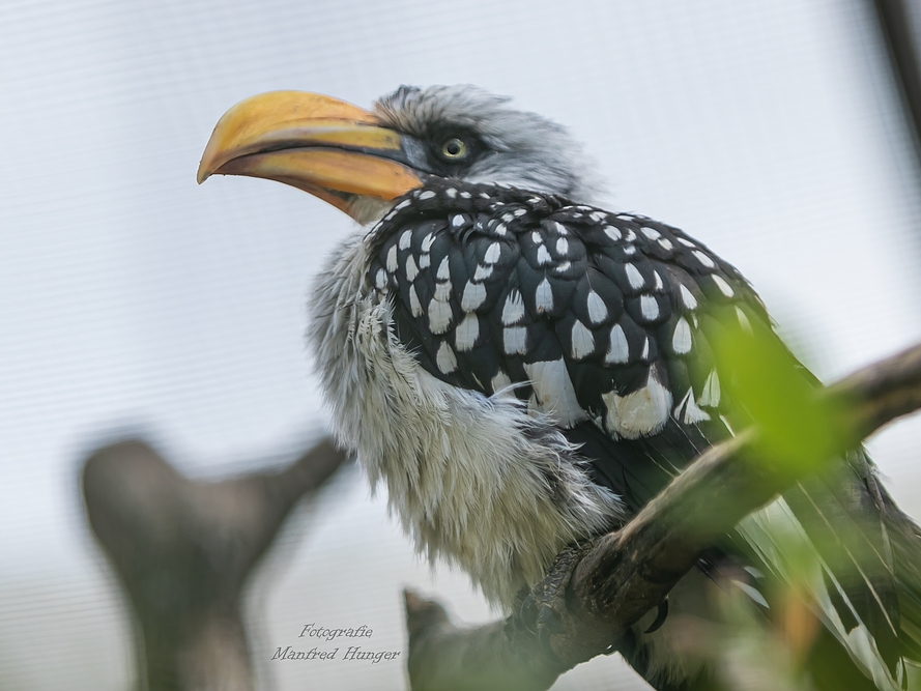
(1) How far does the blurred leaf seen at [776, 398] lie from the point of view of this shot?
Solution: About 34.5 centimeters.
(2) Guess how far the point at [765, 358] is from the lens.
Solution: The depth is 34.1 centimeters.
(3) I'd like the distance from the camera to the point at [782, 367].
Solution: Roughly 34.1 centimeters from the viewpoint.
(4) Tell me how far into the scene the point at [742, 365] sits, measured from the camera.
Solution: I'd estimate 33.9 centimeters.
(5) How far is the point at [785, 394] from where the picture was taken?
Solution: 34.5 centimeters, roughly.
